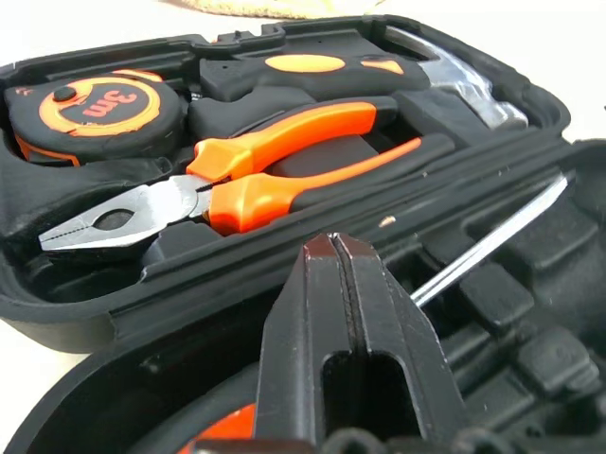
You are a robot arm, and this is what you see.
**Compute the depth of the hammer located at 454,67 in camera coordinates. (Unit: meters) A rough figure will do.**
0.20

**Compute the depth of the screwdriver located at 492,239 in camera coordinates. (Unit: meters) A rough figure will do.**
0.12

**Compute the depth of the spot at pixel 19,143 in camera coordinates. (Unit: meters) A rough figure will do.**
0.14

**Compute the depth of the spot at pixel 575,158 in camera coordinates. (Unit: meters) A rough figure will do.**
0.15

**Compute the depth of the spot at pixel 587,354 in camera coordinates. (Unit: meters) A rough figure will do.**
0.10

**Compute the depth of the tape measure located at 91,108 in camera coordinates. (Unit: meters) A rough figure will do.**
0.14

